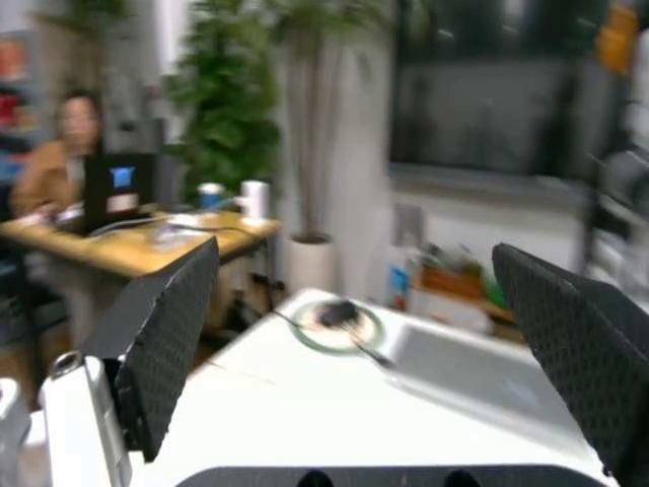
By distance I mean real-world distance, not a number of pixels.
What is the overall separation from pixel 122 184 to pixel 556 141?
221.6cm

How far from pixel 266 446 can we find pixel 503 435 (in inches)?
14.29

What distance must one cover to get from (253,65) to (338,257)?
4.125 feet

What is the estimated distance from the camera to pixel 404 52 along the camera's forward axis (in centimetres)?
210.7

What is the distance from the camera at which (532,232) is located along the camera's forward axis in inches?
79.72

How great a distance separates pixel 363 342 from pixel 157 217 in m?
1.296

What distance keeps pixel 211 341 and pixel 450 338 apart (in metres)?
1.688

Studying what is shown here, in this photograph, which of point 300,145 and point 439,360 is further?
point 300,145

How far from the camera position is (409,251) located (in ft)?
6.370

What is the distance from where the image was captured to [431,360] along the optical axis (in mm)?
632

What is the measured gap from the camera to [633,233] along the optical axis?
0.724 meters

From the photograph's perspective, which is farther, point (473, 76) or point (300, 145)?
point (300, 145)

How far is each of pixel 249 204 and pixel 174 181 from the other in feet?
1.435

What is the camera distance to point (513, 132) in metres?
1.902

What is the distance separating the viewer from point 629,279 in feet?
2.389

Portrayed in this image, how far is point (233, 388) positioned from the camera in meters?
0.573

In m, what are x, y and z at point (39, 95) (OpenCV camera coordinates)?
(-1.818, -0.719, 2.098)

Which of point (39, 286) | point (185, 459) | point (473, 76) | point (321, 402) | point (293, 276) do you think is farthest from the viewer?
point (293, 276)

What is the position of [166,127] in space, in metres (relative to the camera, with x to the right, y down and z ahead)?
(-1.346, -0.768, 2.851)

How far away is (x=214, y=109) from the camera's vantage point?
241.6cm

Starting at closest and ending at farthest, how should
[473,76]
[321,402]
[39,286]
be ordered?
[321,402], [39,286], [473,76]

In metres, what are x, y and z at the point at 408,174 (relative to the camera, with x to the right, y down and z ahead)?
(0.581, -0.356, 2.200)

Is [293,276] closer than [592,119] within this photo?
No
